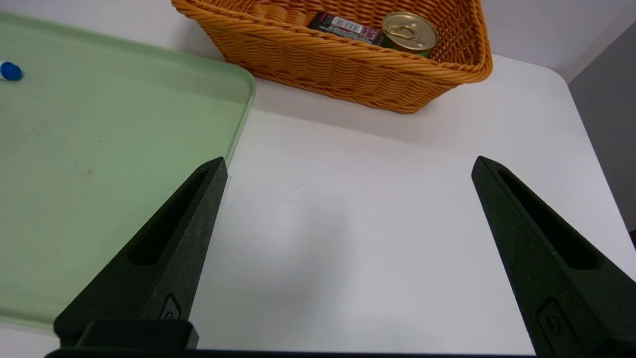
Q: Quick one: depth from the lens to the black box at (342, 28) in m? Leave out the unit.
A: 0.334
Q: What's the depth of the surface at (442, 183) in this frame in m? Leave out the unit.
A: 0.319
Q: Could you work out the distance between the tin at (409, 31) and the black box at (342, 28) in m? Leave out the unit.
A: 0.086
